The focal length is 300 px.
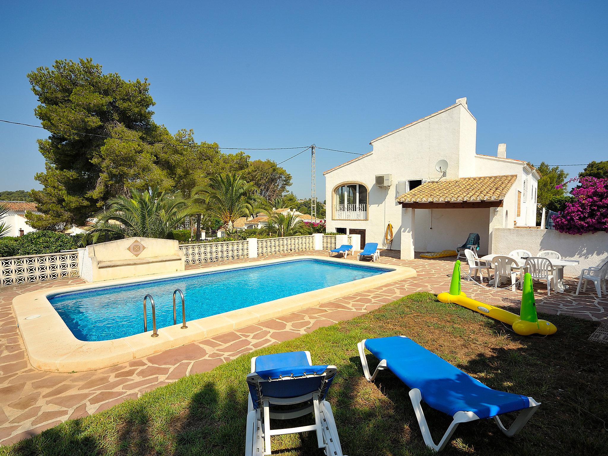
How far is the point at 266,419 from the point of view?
8.85ft

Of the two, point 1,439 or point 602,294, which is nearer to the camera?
point 1,439

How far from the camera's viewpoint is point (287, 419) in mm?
3068

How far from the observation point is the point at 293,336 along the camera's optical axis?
18.1 feet

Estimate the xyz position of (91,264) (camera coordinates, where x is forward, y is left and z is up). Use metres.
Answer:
(10.17, 7.23, -1.25)

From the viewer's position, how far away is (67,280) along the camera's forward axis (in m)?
10.5

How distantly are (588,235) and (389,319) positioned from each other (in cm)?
870

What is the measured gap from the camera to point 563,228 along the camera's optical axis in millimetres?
10258

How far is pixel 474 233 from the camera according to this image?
15305mm

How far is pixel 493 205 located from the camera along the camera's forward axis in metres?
12.1

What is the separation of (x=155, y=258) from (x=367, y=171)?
43.7 feet

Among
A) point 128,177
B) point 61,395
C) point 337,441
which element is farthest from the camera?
point 128,177

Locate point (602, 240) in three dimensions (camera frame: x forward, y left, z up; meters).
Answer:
(9.64, -9.66, -0.40)

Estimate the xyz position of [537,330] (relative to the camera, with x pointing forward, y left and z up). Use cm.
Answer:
(516, -405, -177)

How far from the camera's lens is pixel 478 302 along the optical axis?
6547 millimetres

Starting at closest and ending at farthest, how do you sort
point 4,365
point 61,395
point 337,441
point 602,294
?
point 337,441 < point 61,395 < point 4,365 < point 602,294

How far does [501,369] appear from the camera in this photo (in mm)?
4062

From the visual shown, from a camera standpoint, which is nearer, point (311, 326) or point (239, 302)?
point (311, 326)

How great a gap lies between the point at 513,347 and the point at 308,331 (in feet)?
11.3

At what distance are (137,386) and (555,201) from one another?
18327 millimetres

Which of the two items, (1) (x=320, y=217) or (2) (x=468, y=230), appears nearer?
(2) (x=468, y=230)

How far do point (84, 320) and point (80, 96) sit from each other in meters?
17.5

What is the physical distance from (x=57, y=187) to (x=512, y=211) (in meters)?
26.7
